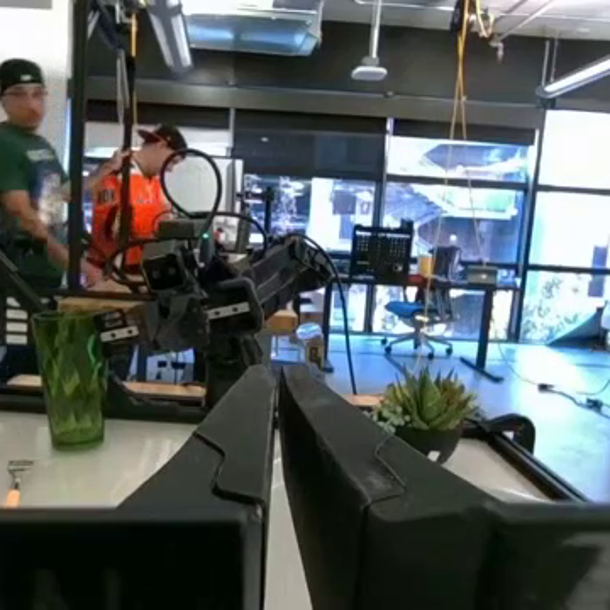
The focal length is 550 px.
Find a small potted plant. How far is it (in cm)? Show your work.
Position in the image: (424, 412)
Endpoints: (392, 384), (462, 429)
Apparent span = √((462 - 392)² + (429 - 384)²) = 83 px
Actual span ≈ 9.3 cm
Depth = focal length · actual span / apparent span = 550 · 9.3 / 83 = 61.6 cm
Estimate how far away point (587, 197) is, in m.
4.746
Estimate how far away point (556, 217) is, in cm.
476.6
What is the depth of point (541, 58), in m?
4.534
